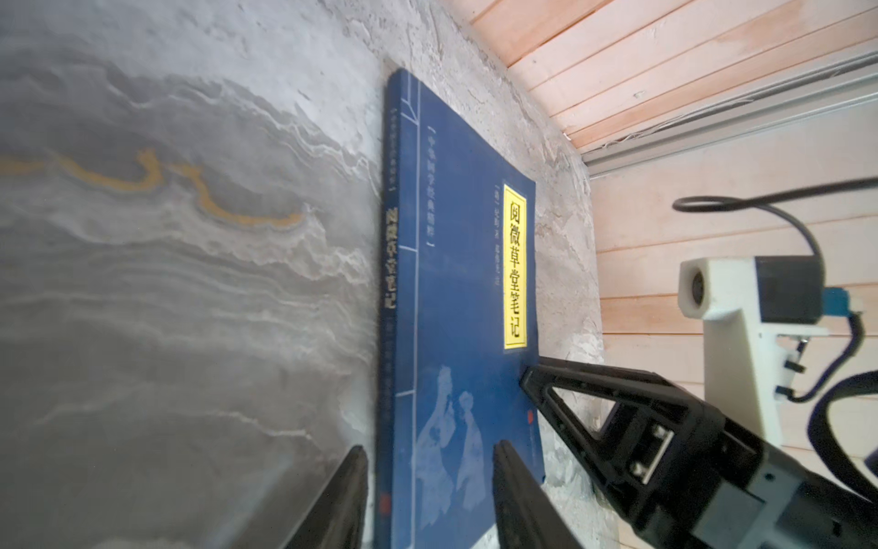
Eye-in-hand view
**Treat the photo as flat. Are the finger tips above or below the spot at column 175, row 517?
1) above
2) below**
1

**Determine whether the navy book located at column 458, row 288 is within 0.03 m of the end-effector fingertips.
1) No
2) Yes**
1

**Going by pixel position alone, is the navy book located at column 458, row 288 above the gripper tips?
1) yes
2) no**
1

